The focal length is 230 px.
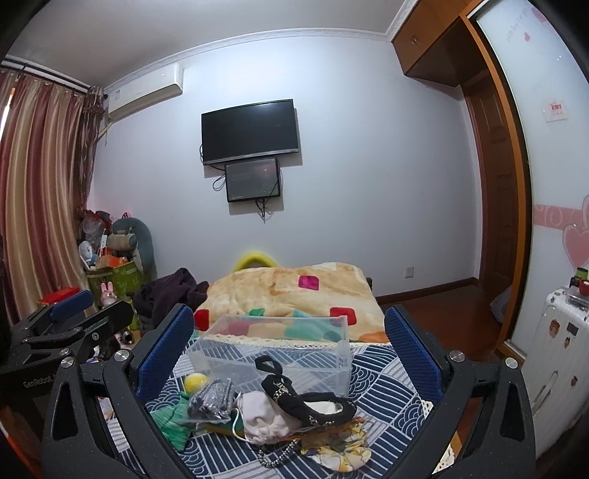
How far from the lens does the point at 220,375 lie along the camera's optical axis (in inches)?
12.00

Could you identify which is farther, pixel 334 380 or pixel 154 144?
pixel 154 144

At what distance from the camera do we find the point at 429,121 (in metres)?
1.53

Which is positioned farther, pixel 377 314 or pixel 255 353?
pixel 377 314

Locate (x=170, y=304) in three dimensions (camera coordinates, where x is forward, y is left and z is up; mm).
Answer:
(804, 472, -240)

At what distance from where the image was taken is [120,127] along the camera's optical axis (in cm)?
157.5

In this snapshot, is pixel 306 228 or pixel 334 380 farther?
pixel 306 228

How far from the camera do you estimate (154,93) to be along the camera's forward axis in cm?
142.0

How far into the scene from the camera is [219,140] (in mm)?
1542

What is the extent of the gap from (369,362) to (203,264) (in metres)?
1.67

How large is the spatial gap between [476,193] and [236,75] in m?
2.46

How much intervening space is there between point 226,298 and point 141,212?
142.5cm

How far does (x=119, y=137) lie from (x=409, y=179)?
2699 millimetres

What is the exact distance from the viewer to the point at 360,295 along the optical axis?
2.821 ft

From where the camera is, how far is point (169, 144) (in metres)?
1.61

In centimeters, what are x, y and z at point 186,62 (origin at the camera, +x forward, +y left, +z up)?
(146.3, 96.2, 172.1)

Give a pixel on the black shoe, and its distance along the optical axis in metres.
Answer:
(305,397), 0.219 metres

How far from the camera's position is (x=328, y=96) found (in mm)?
1527
